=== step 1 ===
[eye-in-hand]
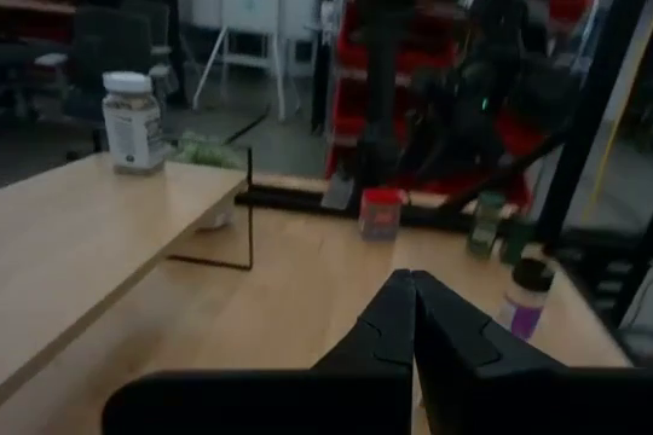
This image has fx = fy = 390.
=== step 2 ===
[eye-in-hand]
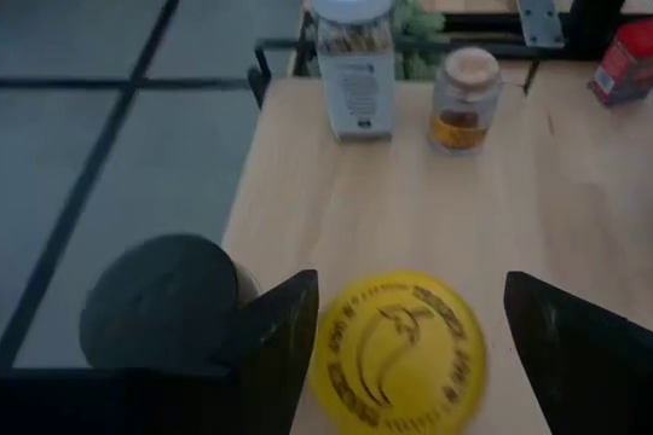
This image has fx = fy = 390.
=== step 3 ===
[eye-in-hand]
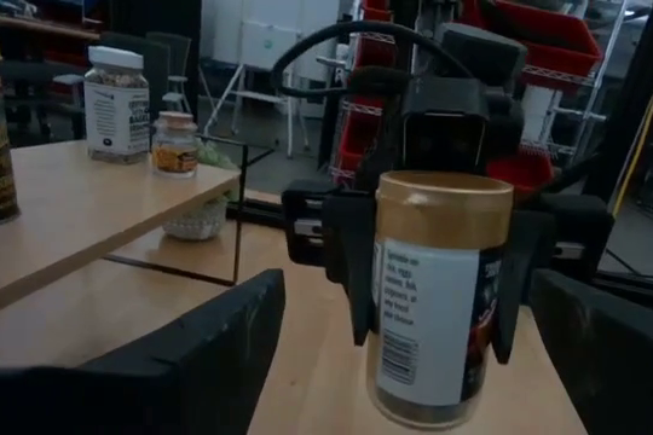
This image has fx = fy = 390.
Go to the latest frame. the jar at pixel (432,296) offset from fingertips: right by 1 centimeter, down by 3 centimeters, forward by 4 centimeters
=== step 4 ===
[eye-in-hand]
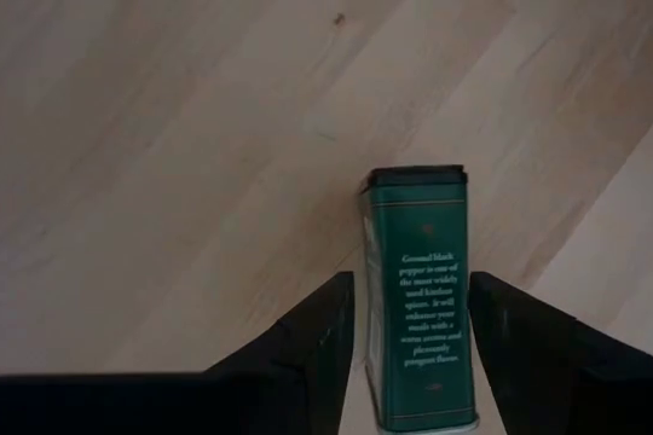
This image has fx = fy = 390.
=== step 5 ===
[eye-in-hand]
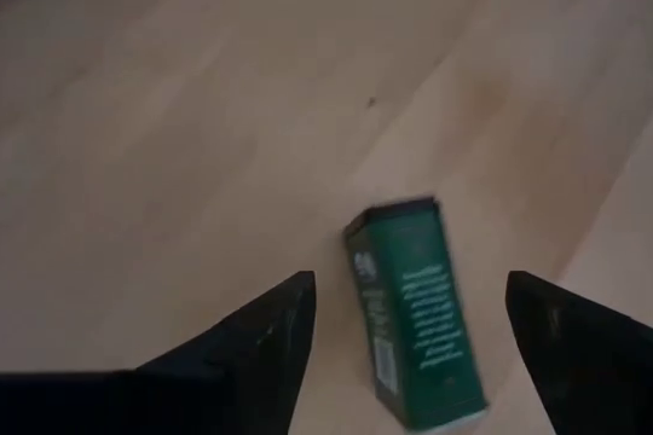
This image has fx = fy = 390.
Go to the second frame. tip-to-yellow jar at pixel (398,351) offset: left by 1 centimeter, down by 1 centimeter, back by 2 centimeters
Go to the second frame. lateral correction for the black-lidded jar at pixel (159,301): left
